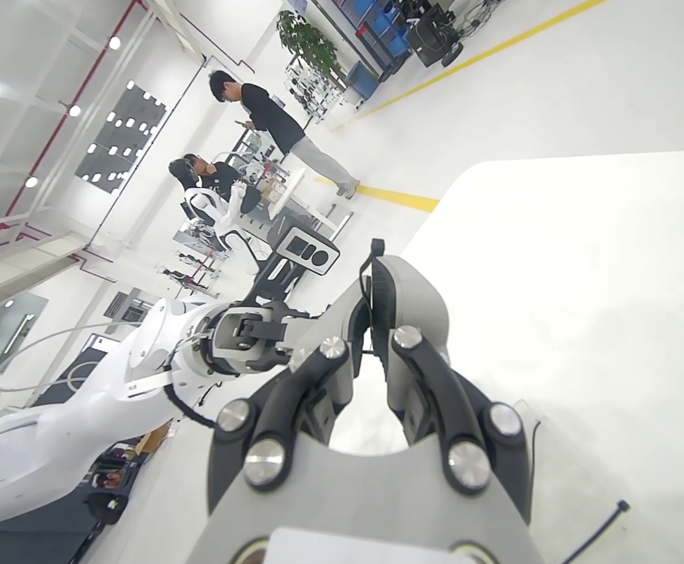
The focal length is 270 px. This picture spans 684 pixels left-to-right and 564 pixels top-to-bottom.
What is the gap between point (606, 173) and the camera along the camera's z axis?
0.936 ft

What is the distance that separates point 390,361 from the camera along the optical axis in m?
0.087

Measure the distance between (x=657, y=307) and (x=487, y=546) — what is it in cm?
28.8

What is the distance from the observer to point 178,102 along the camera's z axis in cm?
545.7

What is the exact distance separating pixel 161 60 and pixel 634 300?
24.821 feet

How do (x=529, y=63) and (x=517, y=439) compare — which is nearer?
(x=517, y=439)

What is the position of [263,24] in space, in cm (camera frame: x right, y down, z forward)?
(-140.0, -476.3, 497.6)

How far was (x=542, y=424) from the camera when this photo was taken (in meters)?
0.229

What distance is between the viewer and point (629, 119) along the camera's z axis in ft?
3.058

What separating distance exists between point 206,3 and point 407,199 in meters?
5.864

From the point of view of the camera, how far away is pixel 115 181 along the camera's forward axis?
5506 millimetres

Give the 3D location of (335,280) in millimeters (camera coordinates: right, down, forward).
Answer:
(-30, -20, 2301)

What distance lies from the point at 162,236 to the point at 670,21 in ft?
22.627

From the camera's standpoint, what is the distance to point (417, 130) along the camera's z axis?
8.379ft

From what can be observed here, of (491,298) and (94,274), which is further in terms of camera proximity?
(94,274)

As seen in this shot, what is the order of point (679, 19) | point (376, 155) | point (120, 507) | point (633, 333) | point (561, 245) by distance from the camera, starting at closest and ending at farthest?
point (633, 333) → point (561, 245) → point (679, 19) → point (376, 155) → point (120, 507)

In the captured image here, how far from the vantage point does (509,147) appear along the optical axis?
1404 millimetres

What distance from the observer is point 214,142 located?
5.782 m

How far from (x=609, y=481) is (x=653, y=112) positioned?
4.732 ft

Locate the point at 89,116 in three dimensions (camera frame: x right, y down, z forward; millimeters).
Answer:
(-4328, -2881, 5072)

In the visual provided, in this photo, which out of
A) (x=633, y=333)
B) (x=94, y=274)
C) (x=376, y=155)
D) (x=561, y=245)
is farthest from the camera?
(x=94, y=274)

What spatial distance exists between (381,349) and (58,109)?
717.5cm

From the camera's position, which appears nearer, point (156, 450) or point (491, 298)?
point (491, 298)
